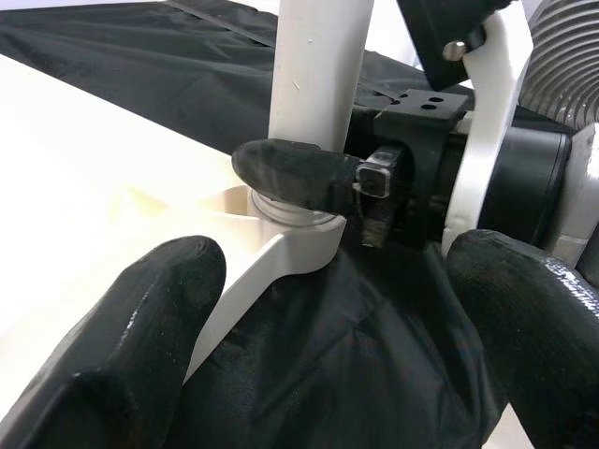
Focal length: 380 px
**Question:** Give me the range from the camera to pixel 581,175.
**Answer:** 10.6 cm

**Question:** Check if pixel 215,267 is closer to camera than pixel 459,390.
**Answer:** yes

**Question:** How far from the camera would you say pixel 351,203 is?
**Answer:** 13.1 cm

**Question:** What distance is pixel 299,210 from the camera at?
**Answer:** 17.5 cm

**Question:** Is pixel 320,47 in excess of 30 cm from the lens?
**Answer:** no

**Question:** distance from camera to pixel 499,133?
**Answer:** 10.8 cm

